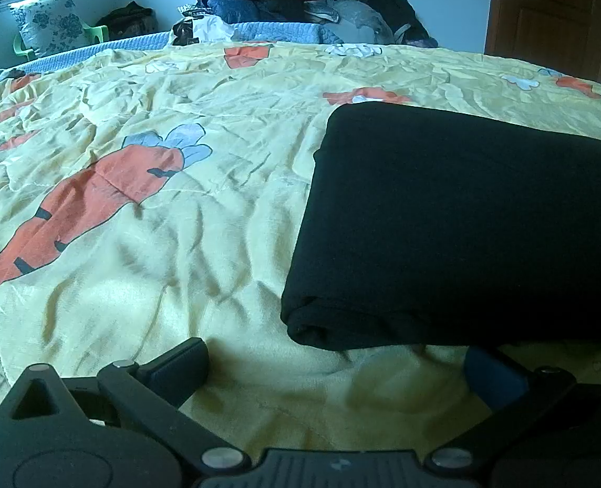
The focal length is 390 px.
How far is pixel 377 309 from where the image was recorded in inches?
5.09

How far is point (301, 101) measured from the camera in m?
0.396

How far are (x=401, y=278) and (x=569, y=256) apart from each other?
74mm

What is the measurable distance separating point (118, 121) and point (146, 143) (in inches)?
3.78

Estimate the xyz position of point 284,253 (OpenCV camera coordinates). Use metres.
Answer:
(-0.008, 0.005, 0.195)

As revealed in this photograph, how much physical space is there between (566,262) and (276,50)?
0.642 m

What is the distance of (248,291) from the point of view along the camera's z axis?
17.5cm

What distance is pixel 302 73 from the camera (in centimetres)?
50.1

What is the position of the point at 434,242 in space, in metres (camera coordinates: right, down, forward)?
(0.051, -0.001, 0.146)

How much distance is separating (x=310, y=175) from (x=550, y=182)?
0.495 ft

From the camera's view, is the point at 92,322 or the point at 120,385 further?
the point at 92,322

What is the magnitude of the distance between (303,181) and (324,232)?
10.5 centimetres

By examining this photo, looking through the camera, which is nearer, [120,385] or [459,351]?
[120,385]

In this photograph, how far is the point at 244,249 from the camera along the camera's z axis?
0.200 m

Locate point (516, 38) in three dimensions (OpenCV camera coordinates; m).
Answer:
(1.389, -1.397, 2.087)

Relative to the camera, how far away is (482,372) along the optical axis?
0.391 feet

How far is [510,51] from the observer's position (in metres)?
2.147

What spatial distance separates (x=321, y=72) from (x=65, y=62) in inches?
43.06

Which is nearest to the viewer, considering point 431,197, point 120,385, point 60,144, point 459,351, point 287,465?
point 287,465

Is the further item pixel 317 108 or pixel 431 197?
pixel 317 108

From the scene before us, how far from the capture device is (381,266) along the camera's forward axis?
13.9 cm

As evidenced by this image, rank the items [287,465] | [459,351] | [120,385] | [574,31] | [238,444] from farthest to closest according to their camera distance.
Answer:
[574,31], [459,351], [238,444], [120,385], [287,465]

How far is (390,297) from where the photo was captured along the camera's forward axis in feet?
0.424
